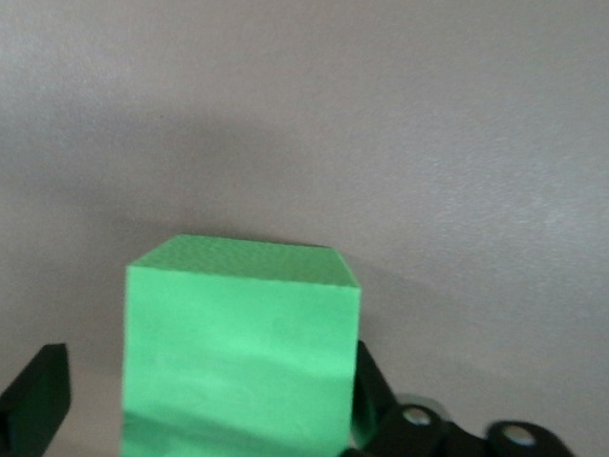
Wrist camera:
(1) Please say if the green block seen at (238, 355) is on the left or right of the tool.
Solution: Right.
